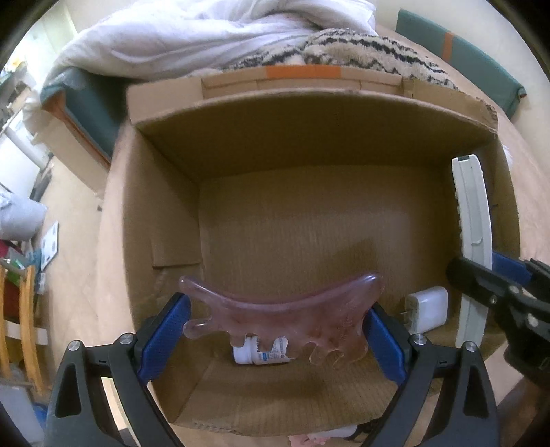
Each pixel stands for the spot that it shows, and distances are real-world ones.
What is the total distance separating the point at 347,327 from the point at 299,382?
0.261 ft

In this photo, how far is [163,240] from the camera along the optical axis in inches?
4.83

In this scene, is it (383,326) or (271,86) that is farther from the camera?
(271,86)

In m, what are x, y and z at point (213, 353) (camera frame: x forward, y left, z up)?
(0.170, 0.055, -0.112)

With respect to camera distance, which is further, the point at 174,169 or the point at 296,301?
the point at 174,169

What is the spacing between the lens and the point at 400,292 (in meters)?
0.174

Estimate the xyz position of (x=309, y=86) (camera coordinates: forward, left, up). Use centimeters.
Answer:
(22.1, -4.7, 19.0)

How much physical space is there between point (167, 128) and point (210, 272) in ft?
0.418

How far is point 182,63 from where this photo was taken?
27.8 cm

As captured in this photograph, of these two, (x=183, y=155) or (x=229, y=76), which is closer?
(x=183, y=155)

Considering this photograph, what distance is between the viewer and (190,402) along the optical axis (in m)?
0.102

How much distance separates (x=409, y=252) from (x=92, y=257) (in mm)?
1137

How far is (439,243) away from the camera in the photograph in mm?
178

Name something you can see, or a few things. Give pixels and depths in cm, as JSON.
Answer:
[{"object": "white charger plug", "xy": [428, 309], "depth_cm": 15.1}, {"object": "cardboard box", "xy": [165, 213], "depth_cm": 12.8}, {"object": "small white pill bottle", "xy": [264, 357], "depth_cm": 15.3}, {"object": "translucent pink comb-shaped scraper", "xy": [285, 316], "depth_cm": 8.9}]

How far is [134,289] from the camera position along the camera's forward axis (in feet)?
0.288

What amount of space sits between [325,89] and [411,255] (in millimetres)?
173

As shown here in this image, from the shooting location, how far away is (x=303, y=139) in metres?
0.136

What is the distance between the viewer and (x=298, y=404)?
0.103 meters
